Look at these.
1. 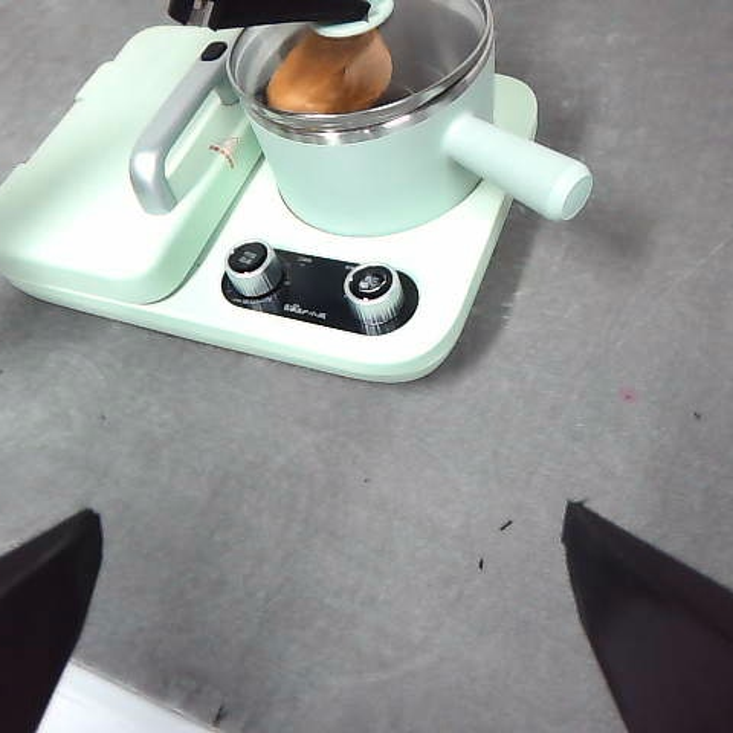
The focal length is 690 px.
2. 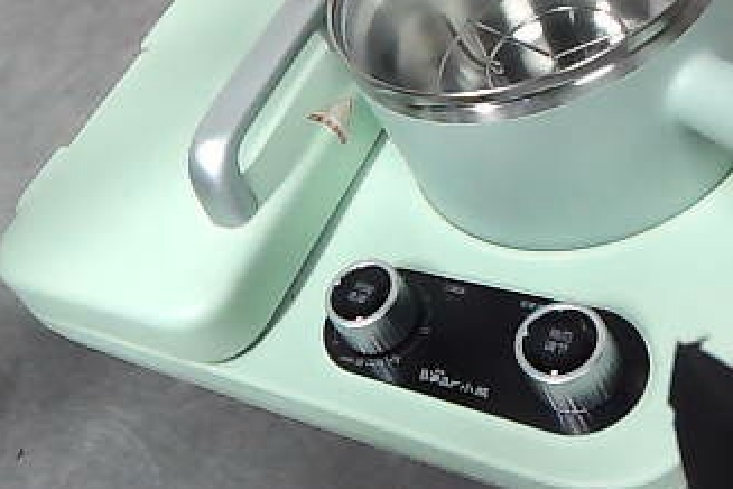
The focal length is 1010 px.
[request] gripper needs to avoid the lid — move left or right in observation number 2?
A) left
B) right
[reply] A
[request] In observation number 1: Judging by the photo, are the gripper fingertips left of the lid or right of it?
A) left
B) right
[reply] B
